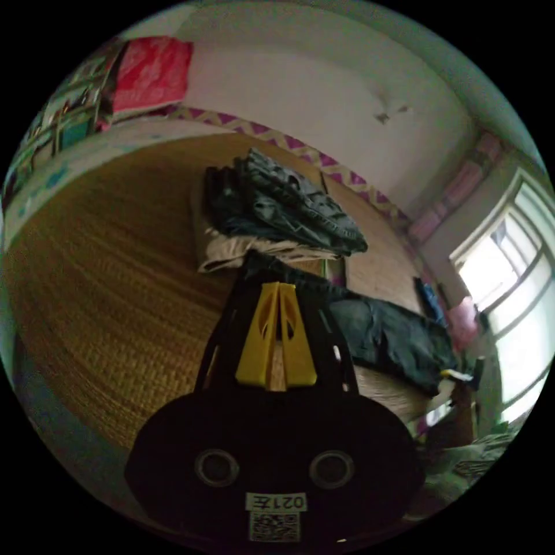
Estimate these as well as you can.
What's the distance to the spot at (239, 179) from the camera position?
about 0.318 m
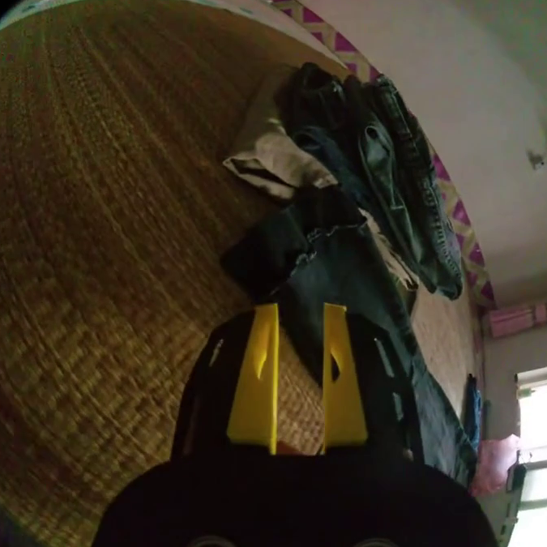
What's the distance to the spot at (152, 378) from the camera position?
about 0.132 m
